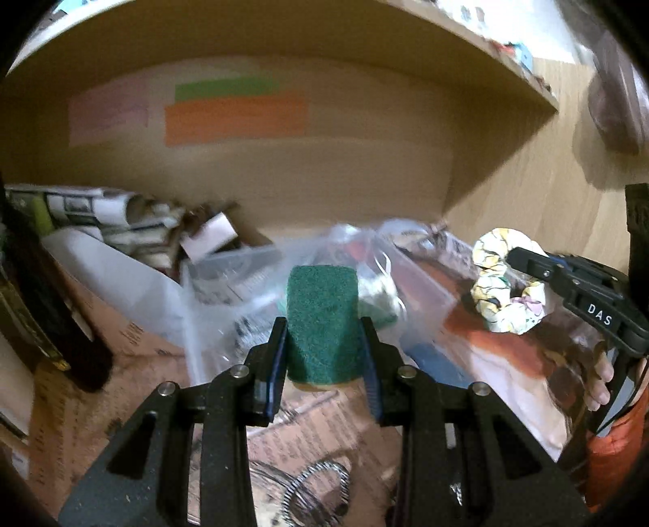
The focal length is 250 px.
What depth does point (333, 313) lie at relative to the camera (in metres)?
0.112

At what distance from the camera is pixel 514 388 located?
19.7 cm

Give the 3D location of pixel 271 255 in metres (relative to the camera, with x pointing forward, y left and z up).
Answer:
(0.300, 0.064, 0.007)

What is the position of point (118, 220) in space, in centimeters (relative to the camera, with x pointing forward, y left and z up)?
(19.1, 21.4, 4.3)

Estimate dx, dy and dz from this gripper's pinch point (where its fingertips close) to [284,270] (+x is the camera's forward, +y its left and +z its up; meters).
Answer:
(0.212, 0.055, 0.022)

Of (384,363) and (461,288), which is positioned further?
(461,288)

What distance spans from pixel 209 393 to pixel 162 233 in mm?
230

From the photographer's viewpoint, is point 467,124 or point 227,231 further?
point 467,124

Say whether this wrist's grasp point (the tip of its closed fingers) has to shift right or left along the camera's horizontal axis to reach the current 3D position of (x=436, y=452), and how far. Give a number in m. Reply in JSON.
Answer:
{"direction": "right", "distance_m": 0.027}

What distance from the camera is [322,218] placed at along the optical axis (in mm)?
425

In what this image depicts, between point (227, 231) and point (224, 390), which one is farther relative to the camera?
point (227, 231)

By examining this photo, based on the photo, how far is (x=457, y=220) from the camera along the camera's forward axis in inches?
18.37

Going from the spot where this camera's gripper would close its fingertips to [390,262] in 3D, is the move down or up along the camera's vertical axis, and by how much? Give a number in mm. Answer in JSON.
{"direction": "up", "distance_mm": 33}

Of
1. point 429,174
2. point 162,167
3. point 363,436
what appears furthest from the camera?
point 429,174

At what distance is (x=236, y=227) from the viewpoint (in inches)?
14.92

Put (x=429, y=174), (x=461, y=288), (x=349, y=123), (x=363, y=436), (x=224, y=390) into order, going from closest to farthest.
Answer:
(x=224, y=390)
(x=363, y=436)
(x=349, y=123)
(x=461, y=288)
(x=429, y=174)

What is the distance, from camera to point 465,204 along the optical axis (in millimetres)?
436

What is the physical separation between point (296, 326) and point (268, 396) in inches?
1.66

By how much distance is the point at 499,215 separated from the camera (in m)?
0.360

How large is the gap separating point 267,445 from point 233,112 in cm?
38.9

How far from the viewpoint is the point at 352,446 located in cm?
16.9

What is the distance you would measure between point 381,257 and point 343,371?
25.2 centimetres

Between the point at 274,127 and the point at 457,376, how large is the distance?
401 mm

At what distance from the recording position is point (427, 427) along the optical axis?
49mm

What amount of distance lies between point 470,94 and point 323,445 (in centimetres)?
58.0

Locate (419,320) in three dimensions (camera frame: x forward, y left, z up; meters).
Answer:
(0.225, -0.093, -0.057)

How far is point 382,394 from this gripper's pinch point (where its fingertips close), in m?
0.066
